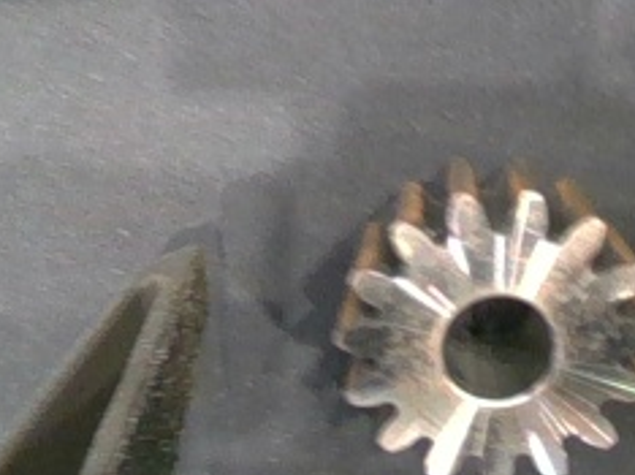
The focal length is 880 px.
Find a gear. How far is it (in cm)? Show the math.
Position in the image: (497, 329)
Edge pixels: (344, 301), (632, 354)
Apparent span = √((632 - 344)² + (354 - 301)²) = 293 px
Physical span ≈ 3.7 cm
Distance from the camera = focal length · physical span / apparent span = 880 · 3.7 / 293 = 11.1 cm
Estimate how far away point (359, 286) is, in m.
0.11
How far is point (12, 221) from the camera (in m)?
0.14
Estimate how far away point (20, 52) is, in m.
0.13
